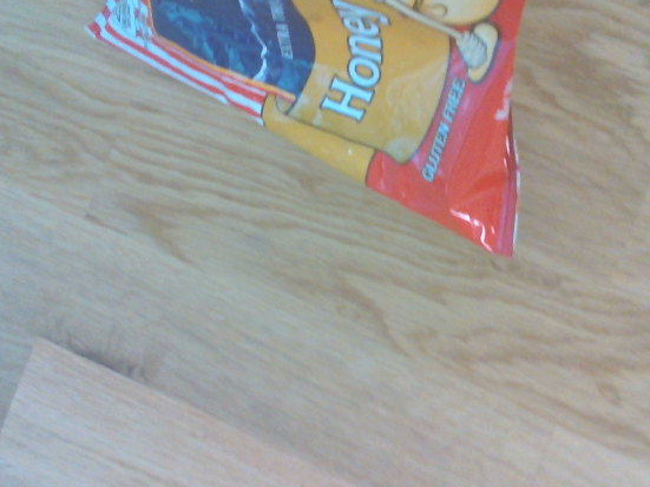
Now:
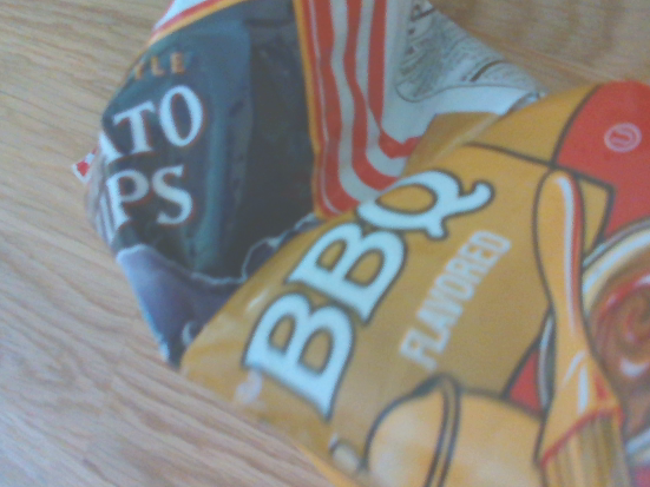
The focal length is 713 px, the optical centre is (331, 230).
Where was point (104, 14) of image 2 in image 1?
out of view
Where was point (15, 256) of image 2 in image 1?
[24, 69]
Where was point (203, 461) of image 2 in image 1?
[186, 200]
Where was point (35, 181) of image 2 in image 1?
[43, 12]
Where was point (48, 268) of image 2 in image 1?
[54, 76]
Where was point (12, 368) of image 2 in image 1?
[19, 155]
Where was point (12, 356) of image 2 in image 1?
[19, 146]
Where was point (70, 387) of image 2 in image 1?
[73, 162]
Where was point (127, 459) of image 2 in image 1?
[124, 208]
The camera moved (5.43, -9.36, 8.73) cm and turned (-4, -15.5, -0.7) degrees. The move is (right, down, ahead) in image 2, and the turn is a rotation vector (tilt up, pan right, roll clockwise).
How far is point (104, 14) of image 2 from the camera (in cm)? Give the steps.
In image 1: out of view, so can't triangulate
Depth by eye: about 20.1 cm
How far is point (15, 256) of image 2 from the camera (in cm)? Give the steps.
In image 1: (24, 69)
Lens distortion: small
With the camera's turn undone = (24, 69) rotated by (4, 15.5, 0.7) degrees = (232, 27)
Parallax in y = 27 - 256 = -229 px
Pixels from centre = 27 - 230 = -203 px
Depth = (focal length * move down - pixels from centre * move ahead) / parallax = (713 * (-9.36) - (-203) * 8.73) / (-229) = (-6673.68 - (-1772.19)) / (-229) = -4901.49 / (-229) = 21.4 cm
